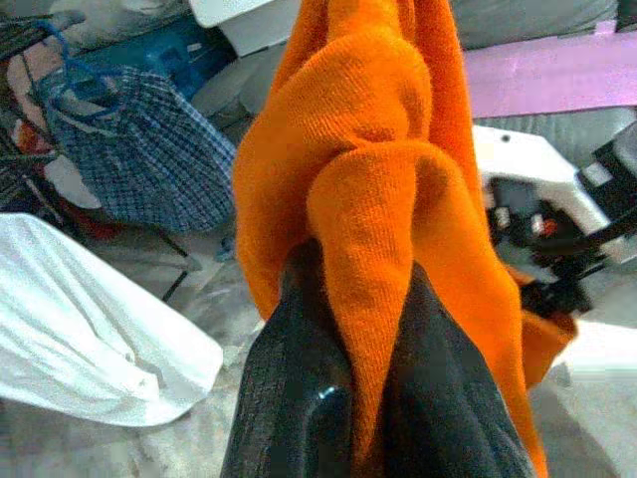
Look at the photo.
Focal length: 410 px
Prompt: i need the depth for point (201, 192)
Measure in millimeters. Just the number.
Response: 889

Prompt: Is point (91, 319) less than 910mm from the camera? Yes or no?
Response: yes

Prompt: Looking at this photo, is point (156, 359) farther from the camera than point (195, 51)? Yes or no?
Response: no

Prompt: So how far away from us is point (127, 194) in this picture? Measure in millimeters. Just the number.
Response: 876

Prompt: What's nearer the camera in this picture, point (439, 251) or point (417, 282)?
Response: point (417, 282)

